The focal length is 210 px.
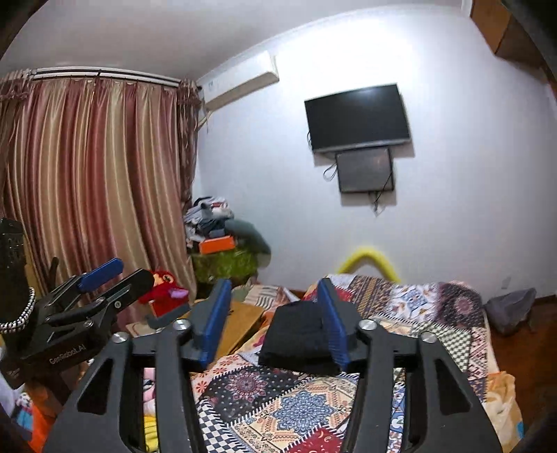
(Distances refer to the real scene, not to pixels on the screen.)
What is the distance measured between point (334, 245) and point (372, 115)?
3.283 feet

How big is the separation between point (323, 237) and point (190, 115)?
1.84 metres

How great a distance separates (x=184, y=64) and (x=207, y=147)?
989 millimetres

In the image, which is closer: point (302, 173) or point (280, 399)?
point (280, 399)

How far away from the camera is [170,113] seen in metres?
1.80

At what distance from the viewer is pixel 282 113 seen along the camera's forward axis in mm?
1593

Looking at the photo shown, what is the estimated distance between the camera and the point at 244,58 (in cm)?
160.1

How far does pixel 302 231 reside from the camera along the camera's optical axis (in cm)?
172.5

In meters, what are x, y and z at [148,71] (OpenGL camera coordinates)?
(-1.254, 1.614, -1.460)

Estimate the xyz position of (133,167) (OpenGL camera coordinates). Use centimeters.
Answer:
(-119.3, 53.8, -152.2)

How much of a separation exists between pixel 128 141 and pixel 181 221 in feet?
2.94

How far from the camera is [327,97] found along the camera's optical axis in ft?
4.28

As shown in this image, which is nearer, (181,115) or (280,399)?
(280,399)

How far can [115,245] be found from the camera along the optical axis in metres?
1.34

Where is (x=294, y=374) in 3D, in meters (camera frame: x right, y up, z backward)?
(0.059, -0.377, -0.469)

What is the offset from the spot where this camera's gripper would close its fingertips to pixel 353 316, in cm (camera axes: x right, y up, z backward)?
(3.6, -0.2, 4.3)

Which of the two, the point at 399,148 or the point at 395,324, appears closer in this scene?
the point at 395,324

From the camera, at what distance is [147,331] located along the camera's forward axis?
3.381 feet

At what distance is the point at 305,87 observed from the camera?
1423 millimetres

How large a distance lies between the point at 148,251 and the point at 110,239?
1.199ft

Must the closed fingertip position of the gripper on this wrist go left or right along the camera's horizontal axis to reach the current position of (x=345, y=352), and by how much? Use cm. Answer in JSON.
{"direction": "right", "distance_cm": 2.8}

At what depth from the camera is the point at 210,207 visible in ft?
6.02

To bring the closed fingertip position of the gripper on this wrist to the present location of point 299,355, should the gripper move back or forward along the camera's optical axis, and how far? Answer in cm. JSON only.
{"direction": "forward", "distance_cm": 35.1}

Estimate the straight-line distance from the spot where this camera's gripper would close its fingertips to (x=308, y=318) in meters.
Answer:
0.55

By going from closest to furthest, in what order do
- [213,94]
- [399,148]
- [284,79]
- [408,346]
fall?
[408,346] → [399,148] → [284,79] → [213,94]

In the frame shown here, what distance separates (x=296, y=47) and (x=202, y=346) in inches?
81.85

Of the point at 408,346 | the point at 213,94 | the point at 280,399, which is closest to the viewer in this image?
the point at 408,346
